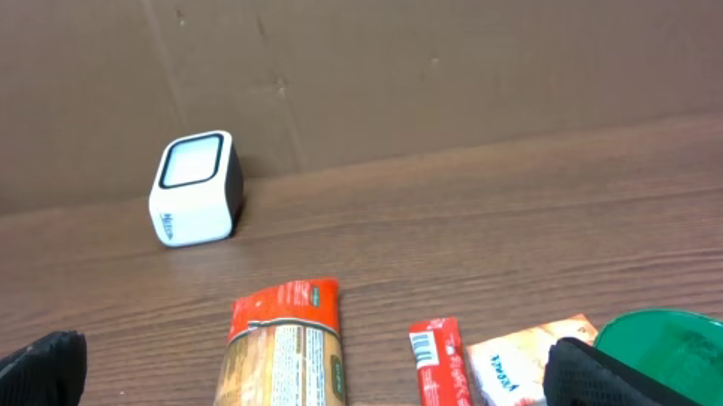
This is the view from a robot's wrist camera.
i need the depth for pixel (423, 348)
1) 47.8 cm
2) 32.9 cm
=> 2) 32.9 cm
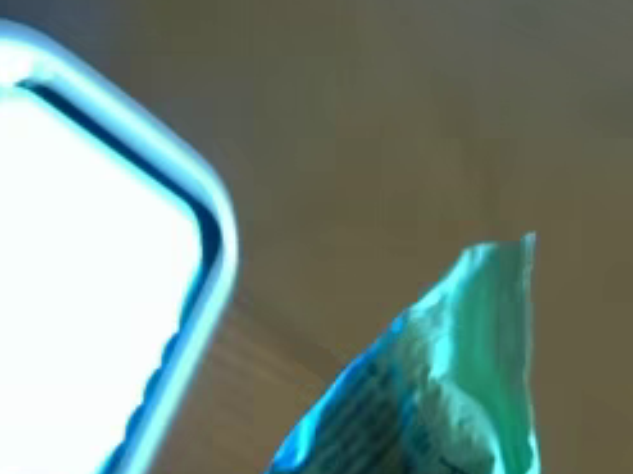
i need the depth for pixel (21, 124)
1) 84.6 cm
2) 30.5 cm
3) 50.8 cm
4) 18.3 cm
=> 4) 18.3 cm
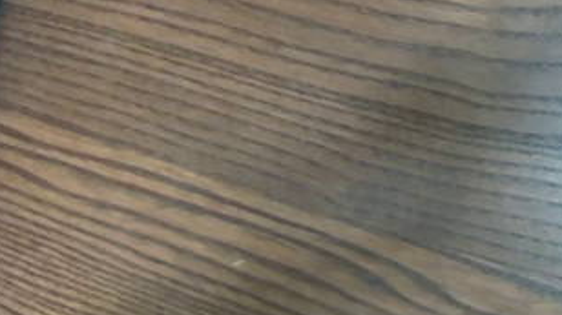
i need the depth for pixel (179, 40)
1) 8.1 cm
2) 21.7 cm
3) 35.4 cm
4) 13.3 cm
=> 2) 21.7 cm
